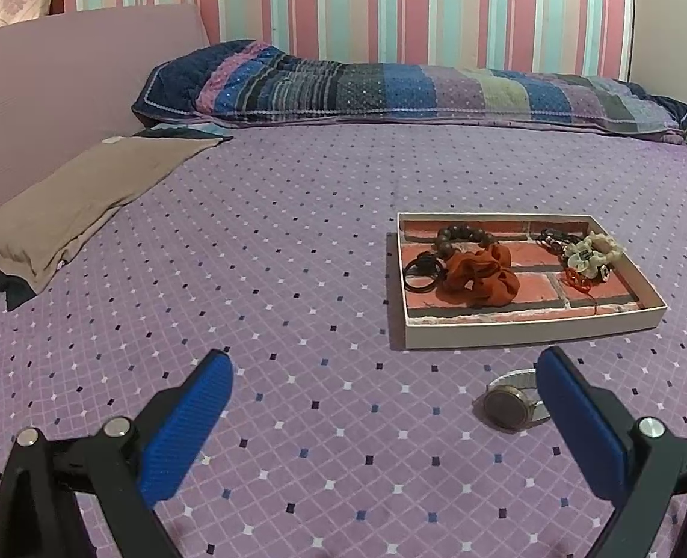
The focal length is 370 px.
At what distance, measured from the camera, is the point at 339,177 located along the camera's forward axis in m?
0.746

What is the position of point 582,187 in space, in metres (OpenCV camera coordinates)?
(0.509, -0.188, 0.657)

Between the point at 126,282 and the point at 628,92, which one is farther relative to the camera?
the point at 628,92

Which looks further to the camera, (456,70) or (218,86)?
(456,70)

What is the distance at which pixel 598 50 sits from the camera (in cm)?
127.1

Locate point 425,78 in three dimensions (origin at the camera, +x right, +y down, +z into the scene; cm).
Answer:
(27.0, -68.1, 110.7)

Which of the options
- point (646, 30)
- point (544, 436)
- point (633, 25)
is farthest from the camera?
point (633, 25)

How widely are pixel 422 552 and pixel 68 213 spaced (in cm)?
80.8

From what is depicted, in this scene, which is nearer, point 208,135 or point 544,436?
point 544,436

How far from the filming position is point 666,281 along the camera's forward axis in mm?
402

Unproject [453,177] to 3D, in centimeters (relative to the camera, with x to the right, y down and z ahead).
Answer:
(22.3, -20.6, 70.8)

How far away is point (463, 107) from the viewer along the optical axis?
1044 mm

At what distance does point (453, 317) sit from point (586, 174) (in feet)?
2.008

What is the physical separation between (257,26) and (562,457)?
1.980m

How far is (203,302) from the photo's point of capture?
443 millimetres

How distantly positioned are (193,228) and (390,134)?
24.81 inches

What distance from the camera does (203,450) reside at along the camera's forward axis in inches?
11.06

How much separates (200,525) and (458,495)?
0.657ft

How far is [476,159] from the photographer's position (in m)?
0.802

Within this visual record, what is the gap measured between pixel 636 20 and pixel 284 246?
2053 mm

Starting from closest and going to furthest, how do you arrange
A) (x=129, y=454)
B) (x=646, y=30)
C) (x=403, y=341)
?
(x=129, y=454), (x=403, y=341), (x=646, y=30)

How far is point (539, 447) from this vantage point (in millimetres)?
261

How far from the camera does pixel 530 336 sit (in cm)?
35.0
